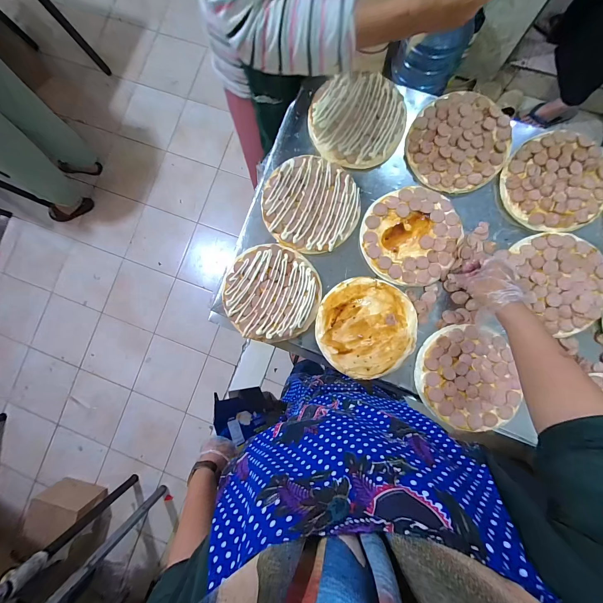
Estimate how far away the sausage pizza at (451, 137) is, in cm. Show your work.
Edge pixels: (404, 143), (511, 143)
Physical size ≈ 21.8 cm
Size in the image = 511 − 404 = 107 px
Focal length ≈ 280 px
Distance = focal length × physical size / size in the image = 280 × 21.8 / 107 = 57.0 cm
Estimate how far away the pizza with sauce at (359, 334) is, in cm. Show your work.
Edge pixels: (314, 328), (417, 328)
Physical size ≈ 20.5 cm
Size in the image = 417 − 314 = 103 px
Distance = focal length × physical size / size in the image = 280 × 20.5 / 103 = 55.7 cm
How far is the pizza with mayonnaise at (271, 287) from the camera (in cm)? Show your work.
Edge pixels: (221, 293), (322, 293)
Physical size ≈ 20.7 cm
Size in the image = 322 − 221 = 101 px
Distance = focal length × physical size / size in the image = 280 × 20.7 / 101 = 57.4 cm
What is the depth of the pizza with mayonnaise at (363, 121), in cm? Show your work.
Edge pixels: (307, 121), (406, 121)
Physical size ≈ 21.1 cm
Size in the image = 406 − 307 = 99 px
Distance = focal length × physical size / size in the image = 280 × 21.1 / 99 = 59.7 cm
